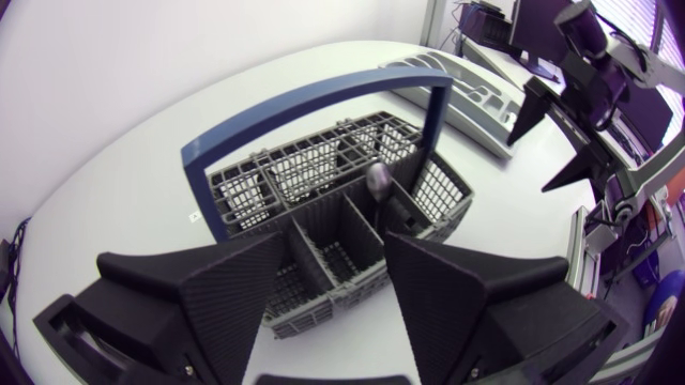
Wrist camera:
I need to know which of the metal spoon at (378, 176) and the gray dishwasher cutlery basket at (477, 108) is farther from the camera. gray dishwasher cutlery basket
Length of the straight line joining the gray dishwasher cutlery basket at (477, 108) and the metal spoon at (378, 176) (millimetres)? 399
